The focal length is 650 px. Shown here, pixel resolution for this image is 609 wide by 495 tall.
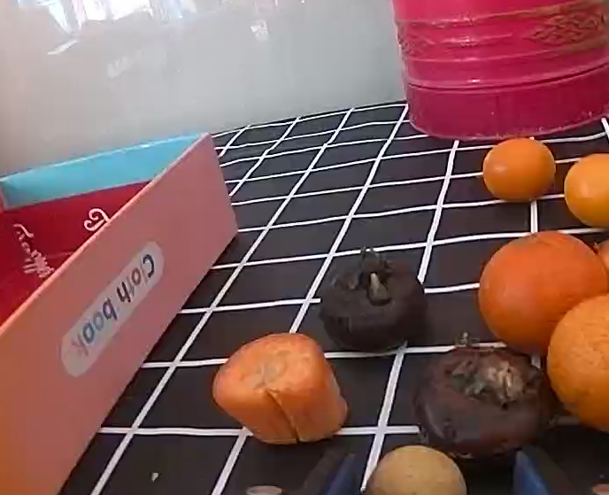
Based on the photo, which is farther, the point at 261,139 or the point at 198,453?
the point at 261,139

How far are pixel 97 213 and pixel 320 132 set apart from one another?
181 millimetres

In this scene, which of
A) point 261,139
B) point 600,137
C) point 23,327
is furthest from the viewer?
point 261,139

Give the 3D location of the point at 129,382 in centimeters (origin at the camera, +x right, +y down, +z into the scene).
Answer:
(-7.0, 5.1, 24.9)

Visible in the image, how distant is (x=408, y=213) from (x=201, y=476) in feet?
0.568

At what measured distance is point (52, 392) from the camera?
0.675ft

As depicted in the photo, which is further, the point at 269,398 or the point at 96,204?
the point at 96,204

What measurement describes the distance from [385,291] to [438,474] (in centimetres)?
8.8

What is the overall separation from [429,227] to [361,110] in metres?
0.234

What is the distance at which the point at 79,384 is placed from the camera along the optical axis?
0.720ft

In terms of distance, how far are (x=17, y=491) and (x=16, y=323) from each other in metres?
0.052

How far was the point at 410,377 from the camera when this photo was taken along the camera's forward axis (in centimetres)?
20.7

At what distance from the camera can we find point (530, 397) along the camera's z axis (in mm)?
156

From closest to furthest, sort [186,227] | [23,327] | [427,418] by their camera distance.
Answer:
[427,418]
[23,327]
[186,227]

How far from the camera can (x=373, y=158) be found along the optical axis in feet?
1.322

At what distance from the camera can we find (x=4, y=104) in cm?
65.3

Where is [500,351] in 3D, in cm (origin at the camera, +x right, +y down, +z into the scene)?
(5.2, 2.7, 16.8)

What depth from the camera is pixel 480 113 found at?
379mm

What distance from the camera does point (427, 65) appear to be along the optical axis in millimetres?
396

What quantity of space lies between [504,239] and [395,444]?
0.123 meters

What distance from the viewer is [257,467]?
190 millimetres

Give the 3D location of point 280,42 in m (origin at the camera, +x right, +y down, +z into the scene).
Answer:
(-0.025, -0.174, 0.545)

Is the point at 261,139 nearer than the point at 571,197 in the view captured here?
No
